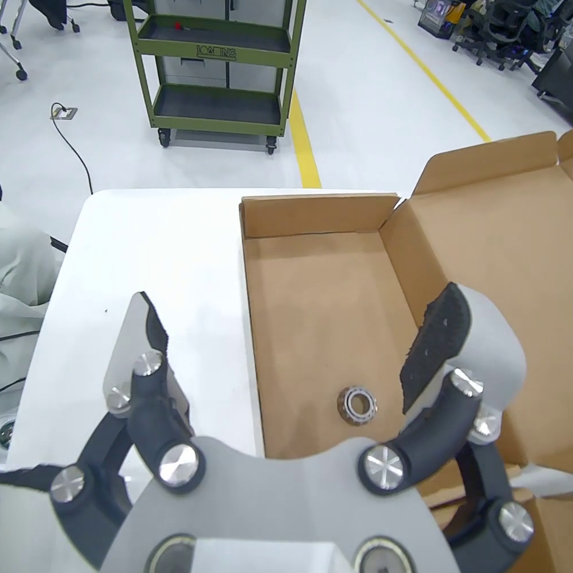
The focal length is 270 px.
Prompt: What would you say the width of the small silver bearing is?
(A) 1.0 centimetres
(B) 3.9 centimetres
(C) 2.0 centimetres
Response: B

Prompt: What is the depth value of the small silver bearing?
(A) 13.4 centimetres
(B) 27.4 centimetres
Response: B

